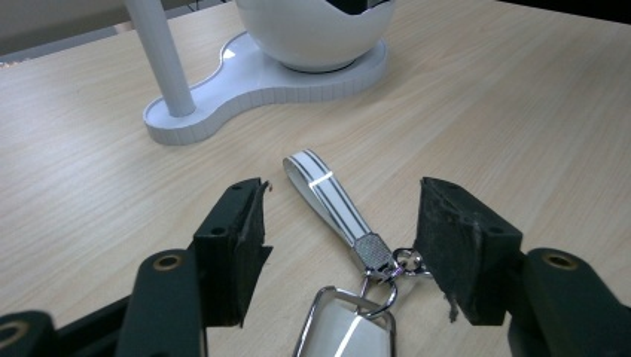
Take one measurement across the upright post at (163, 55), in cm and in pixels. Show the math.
True span ≈ 1.9 cm
Edges: (149, 60), (176, 51)
Span in the image = √((176 - 149)² + (60 - 51)²) = 28 px
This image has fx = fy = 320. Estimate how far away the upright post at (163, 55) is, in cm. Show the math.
Depth = focal length × true span / span in the image = 320 × 1.9 / 28 = 21.7 cm
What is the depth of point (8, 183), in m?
0.22
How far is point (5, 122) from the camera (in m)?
0.27
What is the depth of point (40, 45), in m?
1.31
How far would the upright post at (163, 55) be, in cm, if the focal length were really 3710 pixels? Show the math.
Depth = focal length × true span / span in the image = 3710 × 1.9 / 28 = 251.8 cm
